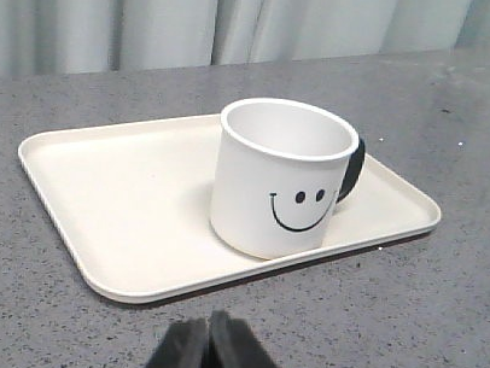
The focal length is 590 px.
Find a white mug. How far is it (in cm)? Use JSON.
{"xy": [290, 163], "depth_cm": 36.2}
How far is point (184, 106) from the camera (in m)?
0.628
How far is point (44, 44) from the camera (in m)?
0.662
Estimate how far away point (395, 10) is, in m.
0.875
